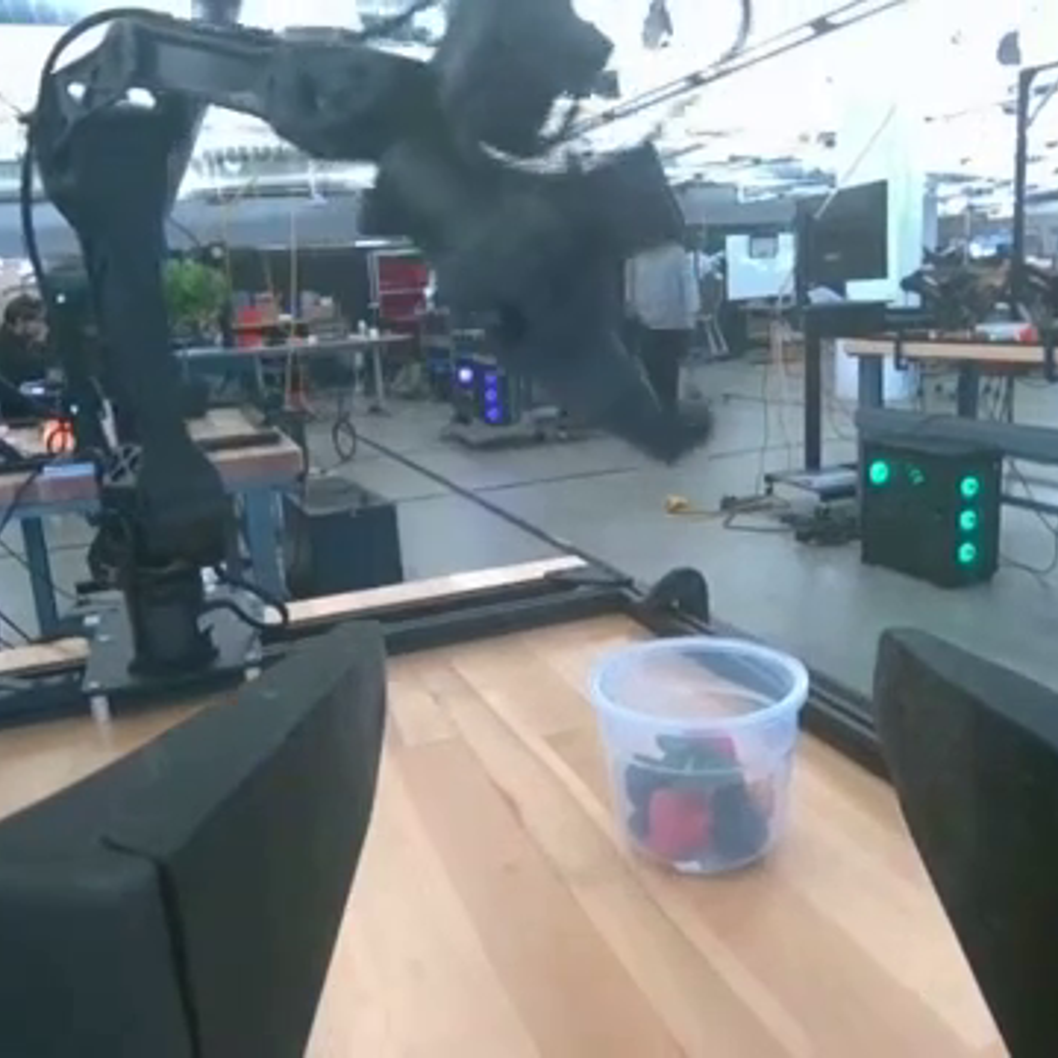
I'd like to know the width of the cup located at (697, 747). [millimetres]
83
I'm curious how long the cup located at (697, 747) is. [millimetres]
123
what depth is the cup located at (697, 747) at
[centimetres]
41.9
